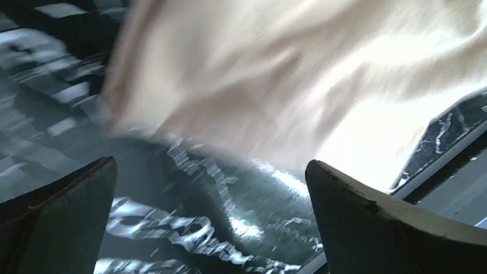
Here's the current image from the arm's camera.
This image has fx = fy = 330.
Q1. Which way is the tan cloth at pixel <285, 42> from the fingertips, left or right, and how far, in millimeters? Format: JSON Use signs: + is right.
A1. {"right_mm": 40}

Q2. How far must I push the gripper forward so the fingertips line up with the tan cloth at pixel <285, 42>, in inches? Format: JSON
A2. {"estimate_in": 2.8}

